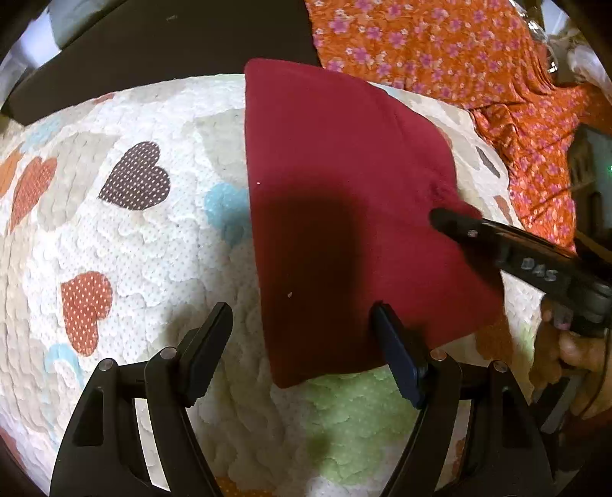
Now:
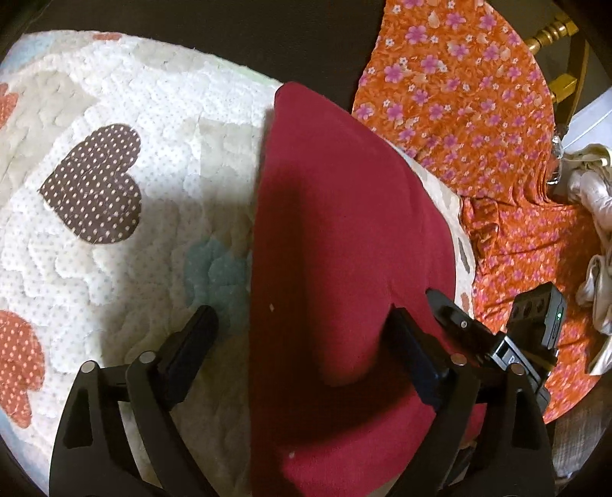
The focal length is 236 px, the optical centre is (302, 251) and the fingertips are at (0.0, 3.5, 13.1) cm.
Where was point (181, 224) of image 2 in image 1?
[198, 181]
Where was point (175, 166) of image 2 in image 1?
[186, 151]
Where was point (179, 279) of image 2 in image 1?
[202, 212]
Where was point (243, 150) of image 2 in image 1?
[231, 126]
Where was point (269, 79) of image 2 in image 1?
[240, 74]
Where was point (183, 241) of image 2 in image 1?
[201, 190]
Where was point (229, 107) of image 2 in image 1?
[213, 104]
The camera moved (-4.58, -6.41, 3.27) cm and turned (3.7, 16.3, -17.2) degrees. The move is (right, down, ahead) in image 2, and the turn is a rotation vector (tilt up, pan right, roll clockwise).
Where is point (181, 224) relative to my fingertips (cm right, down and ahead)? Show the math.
In image 1: (198, 181)
Lens distortion: too large to triangulate
Depth: about 12.2 cm
Right of the camera: about -6.9 cm
Down from the camera: about -1.5 cm
Offset = (right, down, depth) - fingertips = (-6.9, -1.5, 12.2) - (0.0, 3.5, 13.1) = (-6.9, -5.0, -0.9) cm
Would closing now pinch that exact spot? no
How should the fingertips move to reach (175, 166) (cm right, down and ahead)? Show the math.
In image 1: (186, 151)
Lens distortion: too large to triangulate
Depth: about 13.0 cm
Right of the camera: about -8.2 cm
Down from the camera: about -5.6 cm
Offset = (right, down, depth) - fingertips = (-8.2, -5.6, 13.0) - (0.0, 3.5, 13.1) = (-8.2, -9.1, -0.1) cm
Would closing now pinch that exact spot? no
